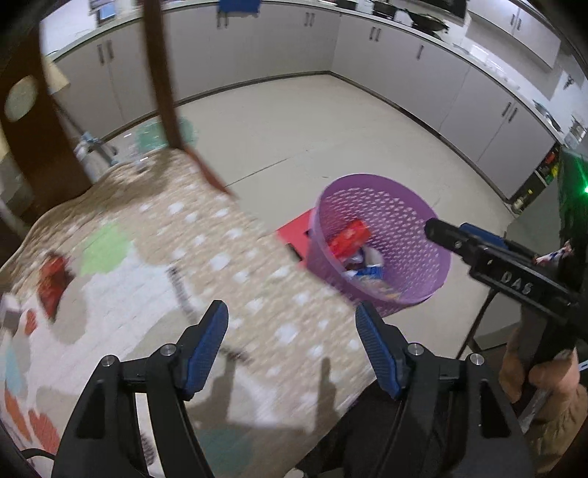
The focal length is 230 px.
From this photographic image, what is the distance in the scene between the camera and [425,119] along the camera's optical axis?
4.514 feet

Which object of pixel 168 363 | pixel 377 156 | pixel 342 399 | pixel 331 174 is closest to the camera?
pixel 168 363

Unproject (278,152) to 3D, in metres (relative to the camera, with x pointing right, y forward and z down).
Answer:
(-0.064, 0.989, -0.432)

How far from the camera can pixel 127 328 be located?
170 mm

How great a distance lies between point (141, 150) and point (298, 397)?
0.872m

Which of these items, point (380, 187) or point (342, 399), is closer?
point (342, 399)

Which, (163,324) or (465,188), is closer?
(163,324)

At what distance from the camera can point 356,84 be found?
1.648m

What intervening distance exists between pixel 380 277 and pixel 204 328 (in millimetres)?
398

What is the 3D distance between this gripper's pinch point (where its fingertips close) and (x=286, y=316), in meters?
0.068

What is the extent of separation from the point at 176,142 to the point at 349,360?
13.65 inches

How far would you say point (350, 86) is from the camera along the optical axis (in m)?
1.645

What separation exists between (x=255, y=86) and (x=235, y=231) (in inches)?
66.37

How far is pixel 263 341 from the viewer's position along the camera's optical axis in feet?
0.595

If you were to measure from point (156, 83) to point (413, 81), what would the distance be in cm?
185.4

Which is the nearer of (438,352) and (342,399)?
(342,399)

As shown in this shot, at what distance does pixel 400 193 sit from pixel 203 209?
11.95 inches

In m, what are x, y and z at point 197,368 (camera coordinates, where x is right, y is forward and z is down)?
(-0.034, 0.068, 0.045)

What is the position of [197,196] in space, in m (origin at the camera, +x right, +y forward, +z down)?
(-0.114, 0.250, -0.058)

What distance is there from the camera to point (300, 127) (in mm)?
1128

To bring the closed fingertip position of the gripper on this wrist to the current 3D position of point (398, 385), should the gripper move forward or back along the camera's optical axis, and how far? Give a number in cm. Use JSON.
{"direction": "back", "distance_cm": 7.6}

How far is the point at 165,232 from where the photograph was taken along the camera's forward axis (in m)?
0.228

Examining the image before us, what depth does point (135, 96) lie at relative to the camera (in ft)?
2.972

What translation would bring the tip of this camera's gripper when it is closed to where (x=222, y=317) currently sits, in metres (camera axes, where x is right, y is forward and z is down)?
(-0.035, -0.026, 0.001)

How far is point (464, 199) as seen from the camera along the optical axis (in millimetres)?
1027

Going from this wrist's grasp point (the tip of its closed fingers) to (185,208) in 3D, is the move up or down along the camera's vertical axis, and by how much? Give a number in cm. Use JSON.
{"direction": "up", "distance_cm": 7.8}

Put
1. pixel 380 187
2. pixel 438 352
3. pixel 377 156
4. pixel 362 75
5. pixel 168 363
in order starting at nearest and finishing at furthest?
pixel 168 363 → pixel 380 187 → pixel 438 352 → pixel 377 156 → pixel 362 75
